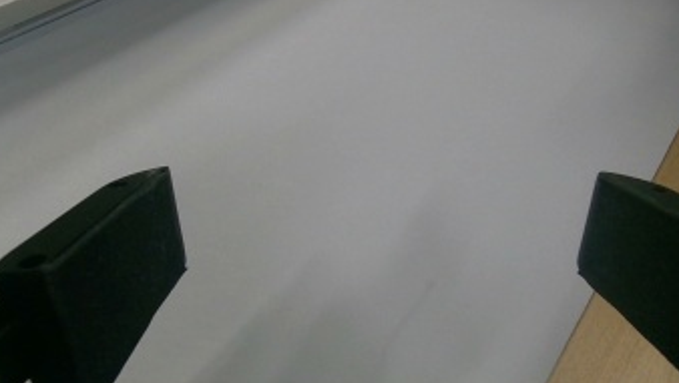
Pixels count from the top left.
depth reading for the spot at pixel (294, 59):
205 millimetres
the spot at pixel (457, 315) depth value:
140 millimetres
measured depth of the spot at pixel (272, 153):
173 millimetres
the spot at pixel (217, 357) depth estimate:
128 millimetres
